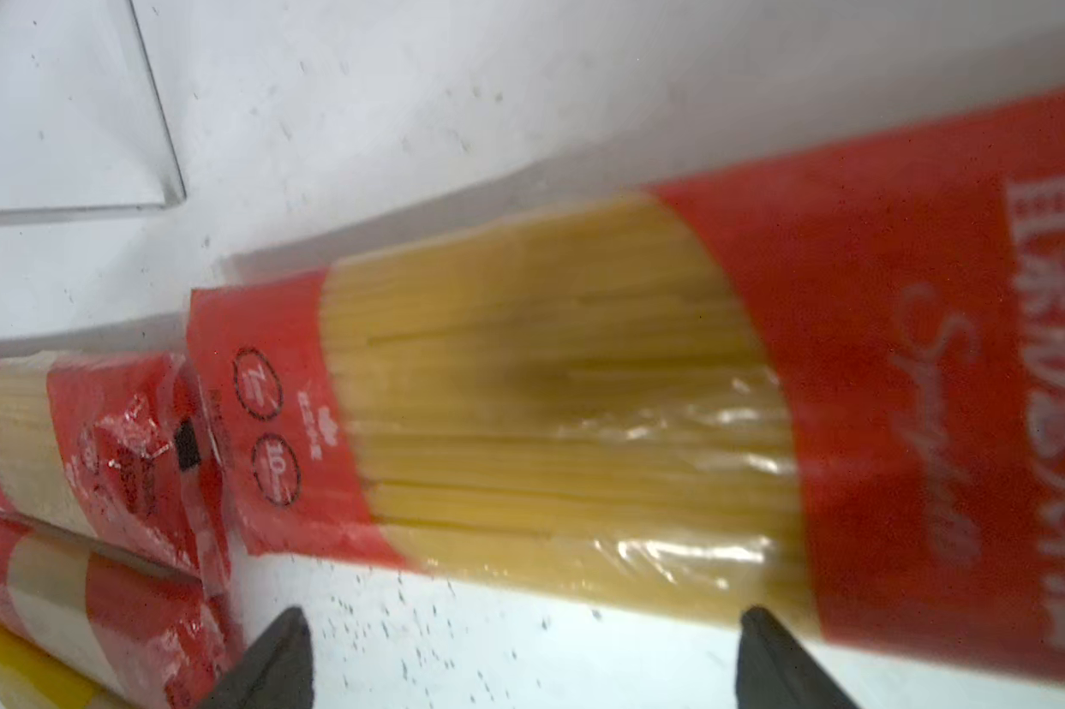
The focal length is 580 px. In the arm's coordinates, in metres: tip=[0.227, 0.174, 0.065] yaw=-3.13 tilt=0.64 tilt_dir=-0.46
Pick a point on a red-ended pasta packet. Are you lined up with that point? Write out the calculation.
Red-ended pasta packet: at (597, 406)
Where the gripper would land if lowered vertically: (606, 538)
Error right in the image ≈ -0.002 m
Error up in the image ≈ 0.027 m
Image right, in the arm's axes = (cos(yaw), sin(yaw)) = (cos(-3.13), sin(-3.13)) = (-1.000, -0.012)
Image up, in the arm's axes = (-sin(yaw), cos(yaw)) = (0.012, -1.000)
Move = error right × image right + error up × image up = -0.002 × (-1.000, -0.012) + 0.027 × (0.012, -1.000) = (0.002, -0.027) m
Target = tip + move = (0.227, 0.174) + (0.002, -0.027) = (0.229, 0.147) m
Distance to move = √(0.002² + (-0.027)²) = 0.027 m
Lined up (within 0.02 m)? 0.027 ≥ 0.02, so no
